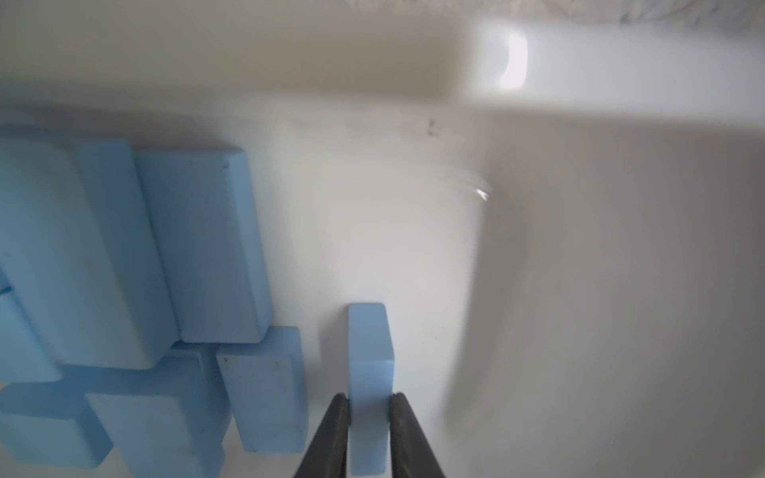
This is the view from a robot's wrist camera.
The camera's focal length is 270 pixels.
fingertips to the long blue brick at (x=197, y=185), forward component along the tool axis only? ~0.011 m
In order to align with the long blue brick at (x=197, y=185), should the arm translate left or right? left
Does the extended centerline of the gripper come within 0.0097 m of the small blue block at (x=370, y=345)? no
